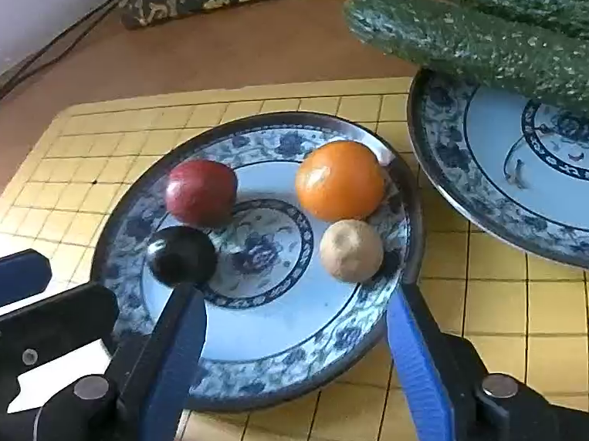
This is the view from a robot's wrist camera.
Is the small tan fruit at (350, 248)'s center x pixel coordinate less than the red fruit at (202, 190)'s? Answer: No
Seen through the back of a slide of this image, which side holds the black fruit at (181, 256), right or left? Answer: Right
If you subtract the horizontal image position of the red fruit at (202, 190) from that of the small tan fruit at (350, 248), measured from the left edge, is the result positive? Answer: Yes
